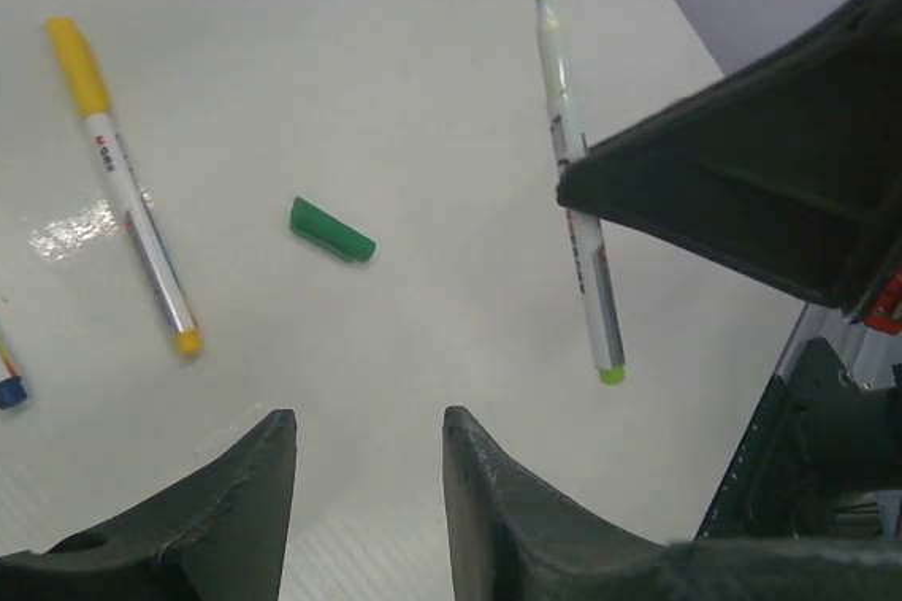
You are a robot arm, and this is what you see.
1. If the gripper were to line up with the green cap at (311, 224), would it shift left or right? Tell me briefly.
The green cap at (311, 224) lies to the gripper's left.
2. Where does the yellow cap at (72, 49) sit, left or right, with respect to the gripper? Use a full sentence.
Relative to the end effector, the yellow cap at (72, 49) falls on the left.
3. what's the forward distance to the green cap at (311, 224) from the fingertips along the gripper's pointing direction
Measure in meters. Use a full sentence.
Along the tool axis, the green cap at (311, 224) sits beyond the tool tip by 0.132 m.
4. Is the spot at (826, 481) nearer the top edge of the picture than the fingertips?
No.
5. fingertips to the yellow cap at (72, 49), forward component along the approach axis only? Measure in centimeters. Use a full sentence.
The axial distance from the jaws to the yellow cap at (72, 49) is 15.6 cm.
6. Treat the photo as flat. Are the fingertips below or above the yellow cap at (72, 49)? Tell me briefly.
In the photo, the fingertips are below the yellow cap at (72, 49).
